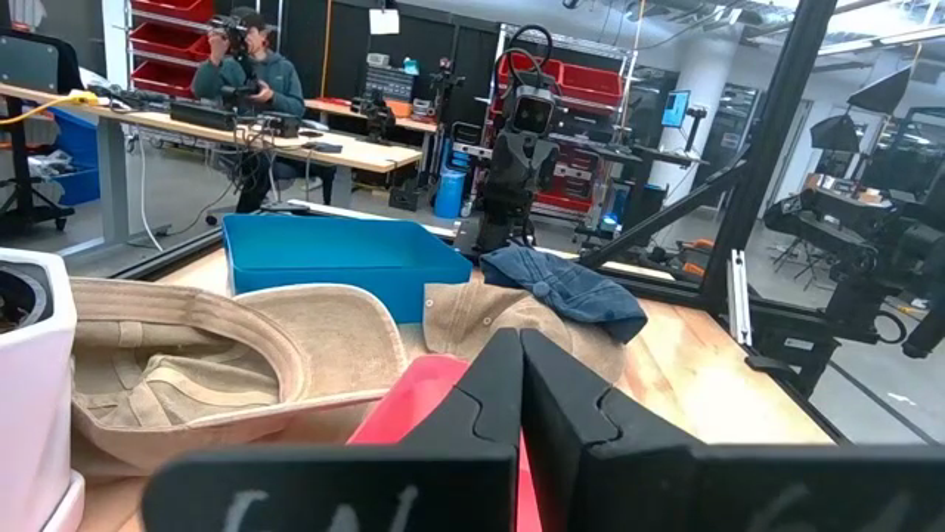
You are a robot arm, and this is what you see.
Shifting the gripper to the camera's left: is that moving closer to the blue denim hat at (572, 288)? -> No.
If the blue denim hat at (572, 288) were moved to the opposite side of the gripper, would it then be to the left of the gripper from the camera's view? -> Yes.
